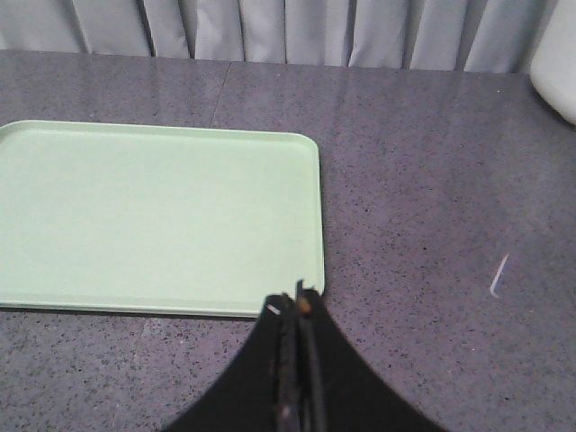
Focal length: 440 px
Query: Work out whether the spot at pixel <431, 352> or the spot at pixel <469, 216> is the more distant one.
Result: Probably the spot at pixel <469, 216>.
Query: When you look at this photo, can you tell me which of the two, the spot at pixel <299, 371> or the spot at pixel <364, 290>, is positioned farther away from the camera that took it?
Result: The spot at pixel <364, 290> sits farther back.
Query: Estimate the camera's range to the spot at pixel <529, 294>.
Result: Estimated at 14.8 inches.
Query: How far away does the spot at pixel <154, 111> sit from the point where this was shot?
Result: 23.2 inches, roughly.
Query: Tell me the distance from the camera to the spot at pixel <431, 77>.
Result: I'd say 27.5 inches.
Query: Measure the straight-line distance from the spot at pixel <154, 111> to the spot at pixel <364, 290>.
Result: Estimated: 14.9 inches.
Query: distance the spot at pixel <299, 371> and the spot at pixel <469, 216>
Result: Approximately 15.9 inches.
